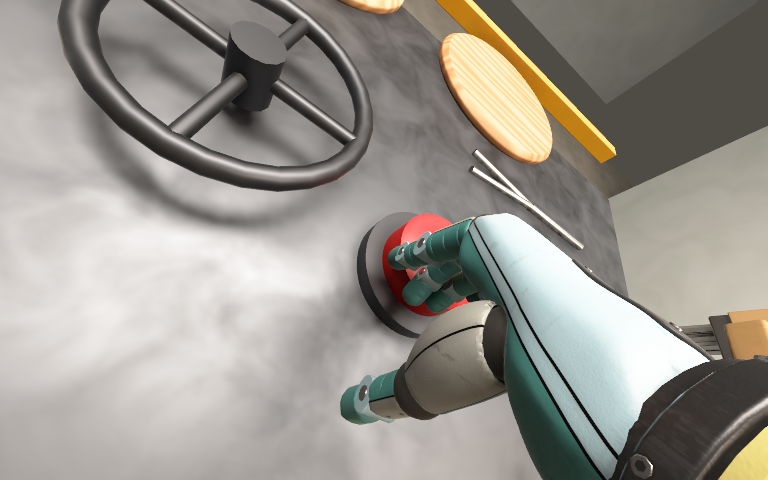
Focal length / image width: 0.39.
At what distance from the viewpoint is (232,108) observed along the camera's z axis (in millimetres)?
248

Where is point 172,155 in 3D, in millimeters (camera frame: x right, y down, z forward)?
(-112, -45, 167)

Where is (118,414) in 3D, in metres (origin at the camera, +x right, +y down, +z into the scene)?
(-0.125, 0.082, 0.149)

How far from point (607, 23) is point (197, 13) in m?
5.907

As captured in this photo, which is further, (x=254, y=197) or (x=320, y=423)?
(x=254, y=197)

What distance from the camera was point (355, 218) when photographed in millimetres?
271

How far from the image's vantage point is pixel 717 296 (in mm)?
1950

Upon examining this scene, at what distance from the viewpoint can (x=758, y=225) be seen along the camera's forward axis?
1.969 metres

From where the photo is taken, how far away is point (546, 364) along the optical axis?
7.2 centimetres

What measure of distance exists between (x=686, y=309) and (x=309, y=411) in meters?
2.757

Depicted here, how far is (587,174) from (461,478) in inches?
149.31

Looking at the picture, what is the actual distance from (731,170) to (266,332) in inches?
131.81

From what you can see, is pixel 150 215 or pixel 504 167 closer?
pixel 150 215

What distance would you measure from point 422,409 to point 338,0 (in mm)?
456

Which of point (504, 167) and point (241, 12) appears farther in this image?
point (504, 167)

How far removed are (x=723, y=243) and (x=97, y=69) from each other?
305.4cm

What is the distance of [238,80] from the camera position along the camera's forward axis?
0.675ft

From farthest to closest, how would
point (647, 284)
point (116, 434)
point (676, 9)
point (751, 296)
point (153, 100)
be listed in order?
point (676, 9) → point (647, 284) → point (751, 296) → point (153, 100) → point (116, 434)

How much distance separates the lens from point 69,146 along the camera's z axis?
7.09 inches

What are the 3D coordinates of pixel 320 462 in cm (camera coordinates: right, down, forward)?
(-3.7, 13.1, 18.5)

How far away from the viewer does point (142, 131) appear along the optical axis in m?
0.161

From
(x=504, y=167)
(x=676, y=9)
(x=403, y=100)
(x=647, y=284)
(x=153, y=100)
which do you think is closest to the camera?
(x=153, y=100)

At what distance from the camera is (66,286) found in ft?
0.513
